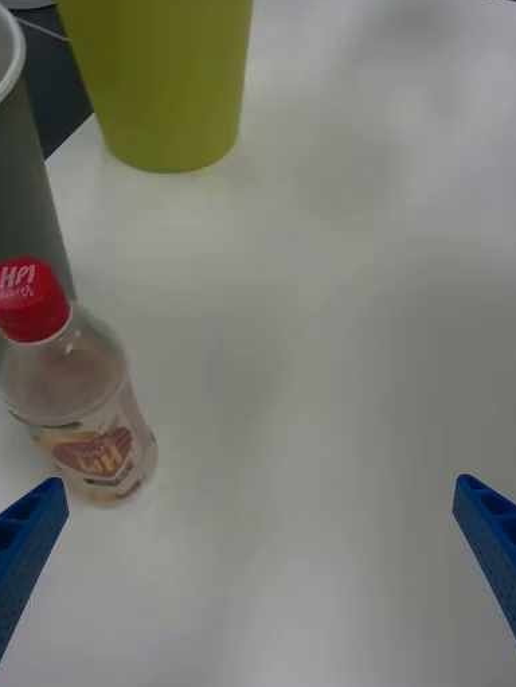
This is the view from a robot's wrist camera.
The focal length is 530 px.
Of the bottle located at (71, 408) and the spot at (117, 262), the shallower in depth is the bottle located at (71, 408).
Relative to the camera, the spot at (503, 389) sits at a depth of 0.44 m.
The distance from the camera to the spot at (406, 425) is 0.42 m.
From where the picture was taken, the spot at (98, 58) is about 0.48 m away.
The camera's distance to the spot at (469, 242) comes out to 0.54 m.
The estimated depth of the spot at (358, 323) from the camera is 0.47 m.
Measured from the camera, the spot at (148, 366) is 0.44 m away.
